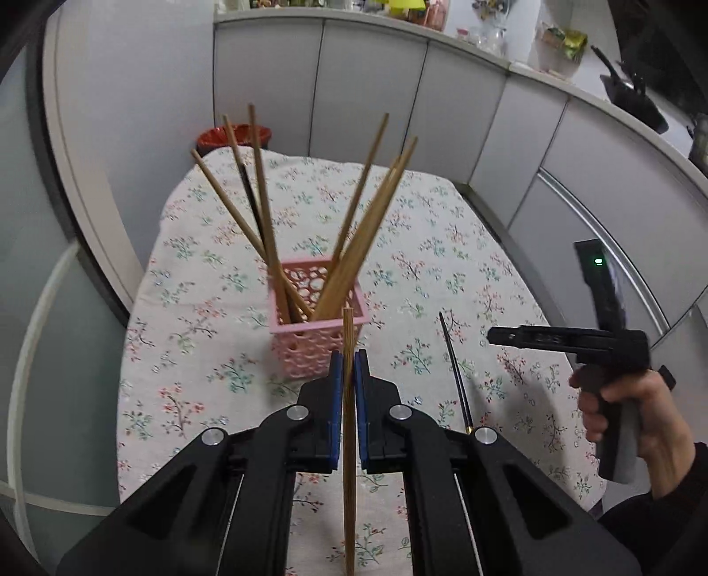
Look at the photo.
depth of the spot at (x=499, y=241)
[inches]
It's roughly 41.5 in from the lens.
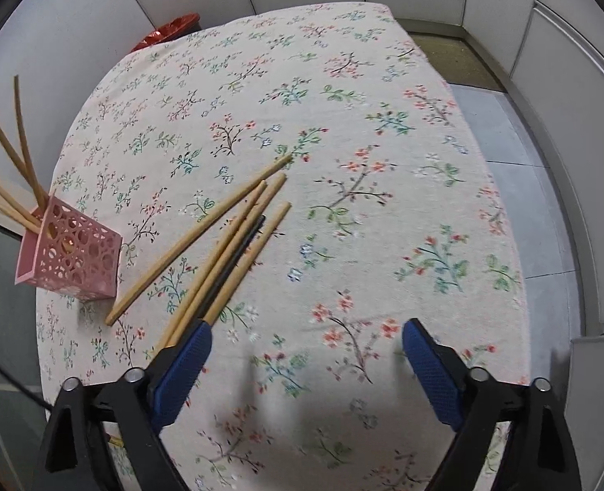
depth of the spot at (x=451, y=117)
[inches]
It's roughly 7.2 in from the lens.
